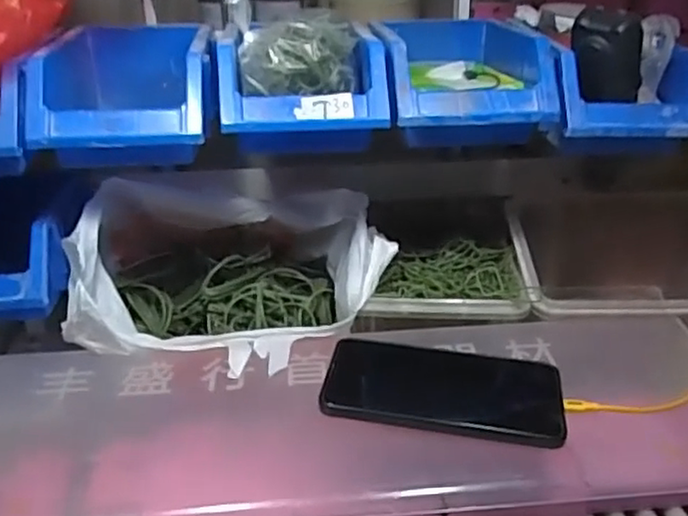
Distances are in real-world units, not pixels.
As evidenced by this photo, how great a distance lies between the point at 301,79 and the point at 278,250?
224mm

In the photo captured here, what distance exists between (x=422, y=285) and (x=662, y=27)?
0.900ft

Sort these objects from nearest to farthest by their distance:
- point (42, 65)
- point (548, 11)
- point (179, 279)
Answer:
point (42, 65)
point (548, 11)
point (179, 279)

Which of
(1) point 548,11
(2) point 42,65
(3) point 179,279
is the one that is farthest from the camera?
(3) point 179,279

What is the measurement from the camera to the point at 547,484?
0.48m

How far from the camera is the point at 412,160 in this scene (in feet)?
2.22

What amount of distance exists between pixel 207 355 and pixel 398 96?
0.787 ft

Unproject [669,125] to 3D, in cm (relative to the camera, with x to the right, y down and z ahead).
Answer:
(24.7, -10.0, 49.6)

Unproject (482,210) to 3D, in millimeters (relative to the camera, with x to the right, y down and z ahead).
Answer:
(148, -50, 699)

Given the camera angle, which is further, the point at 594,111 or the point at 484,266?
the point at 484,266

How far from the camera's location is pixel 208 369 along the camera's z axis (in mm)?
488

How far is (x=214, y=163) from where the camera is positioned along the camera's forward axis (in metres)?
0.77

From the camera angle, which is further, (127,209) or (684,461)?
(127,209)

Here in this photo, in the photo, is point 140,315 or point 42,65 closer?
point 42,65

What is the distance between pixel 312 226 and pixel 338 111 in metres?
0.16

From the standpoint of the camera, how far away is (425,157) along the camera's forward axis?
67.8cm

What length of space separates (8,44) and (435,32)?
363 mm

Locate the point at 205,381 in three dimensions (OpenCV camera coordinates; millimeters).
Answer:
(-100, 90, 475)

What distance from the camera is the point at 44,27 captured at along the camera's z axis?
0.50 metres

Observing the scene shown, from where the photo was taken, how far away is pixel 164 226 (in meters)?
0.62

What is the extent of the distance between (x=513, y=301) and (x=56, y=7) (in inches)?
17.08

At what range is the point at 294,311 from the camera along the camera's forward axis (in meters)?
0.60

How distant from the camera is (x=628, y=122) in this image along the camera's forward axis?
497mm
